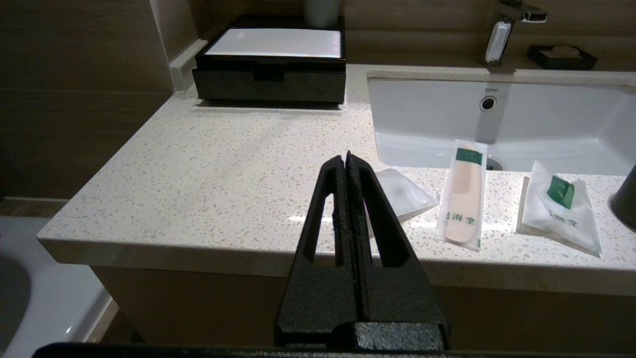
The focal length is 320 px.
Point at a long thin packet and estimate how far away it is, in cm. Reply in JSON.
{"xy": [464, 199], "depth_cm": 31.8}
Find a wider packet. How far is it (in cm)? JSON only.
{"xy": [558, 208], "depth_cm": 29.2}
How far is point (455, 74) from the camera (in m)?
0.592
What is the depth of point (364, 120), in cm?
44.9
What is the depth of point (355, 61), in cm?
63.4
